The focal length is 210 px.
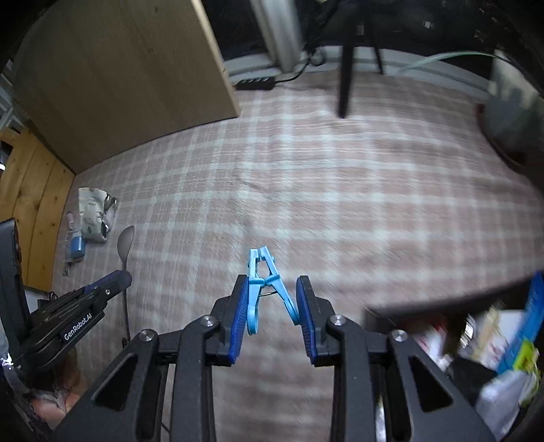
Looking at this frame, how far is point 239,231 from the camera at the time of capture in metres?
0.20

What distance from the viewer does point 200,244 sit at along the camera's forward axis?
20.9 cm

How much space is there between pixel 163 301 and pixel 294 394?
0.541ft

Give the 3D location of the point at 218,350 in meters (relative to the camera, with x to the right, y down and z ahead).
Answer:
(-0.019, 0.043, 0.062)

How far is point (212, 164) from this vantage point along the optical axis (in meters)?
0.24

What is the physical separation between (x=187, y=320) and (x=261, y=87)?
0.33 m

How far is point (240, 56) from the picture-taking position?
32.1 cm

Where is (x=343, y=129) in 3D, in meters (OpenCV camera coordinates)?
(0.079, -0.108, 0.207)

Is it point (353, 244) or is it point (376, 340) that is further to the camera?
point (353, 244)

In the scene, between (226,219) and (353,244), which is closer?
(353,244)

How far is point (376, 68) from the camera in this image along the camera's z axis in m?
0.23

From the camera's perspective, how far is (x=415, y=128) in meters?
0.18

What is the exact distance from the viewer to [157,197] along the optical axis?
25.2 centimetres

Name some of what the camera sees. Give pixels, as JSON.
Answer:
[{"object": "light blue clothes peg", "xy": [261, 275]}, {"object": "wooden panel", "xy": [119, 74]}]

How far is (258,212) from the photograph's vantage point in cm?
20.3

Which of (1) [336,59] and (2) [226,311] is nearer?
(2) [226,311]

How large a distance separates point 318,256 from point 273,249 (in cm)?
4.1

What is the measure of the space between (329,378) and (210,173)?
246mm
